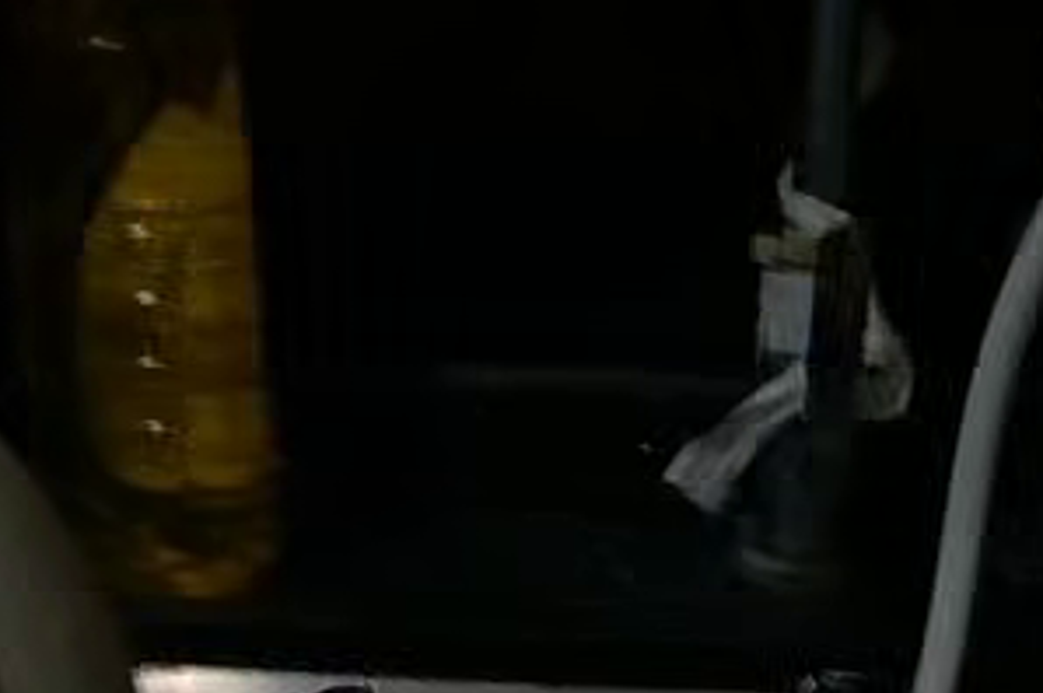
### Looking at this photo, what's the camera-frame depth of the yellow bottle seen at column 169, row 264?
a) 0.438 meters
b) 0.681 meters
a)

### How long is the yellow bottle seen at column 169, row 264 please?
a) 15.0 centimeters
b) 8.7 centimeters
a)

